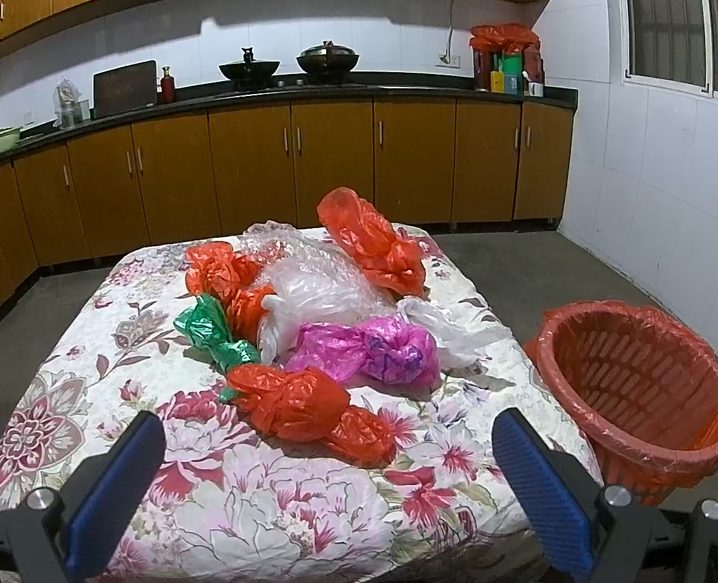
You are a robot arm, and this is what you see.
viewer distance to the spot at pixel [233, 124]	160.3 cm
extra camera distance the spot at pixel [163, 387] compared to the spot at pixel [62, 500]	28.8 cm
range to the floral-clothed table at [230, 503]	24.2 cm
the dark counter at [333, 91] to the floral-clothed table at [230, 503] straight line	174.0 cm
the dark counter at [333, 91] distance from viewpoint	162.6 cm
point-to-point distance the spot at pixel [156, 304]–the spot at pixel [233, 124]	138.3 cm
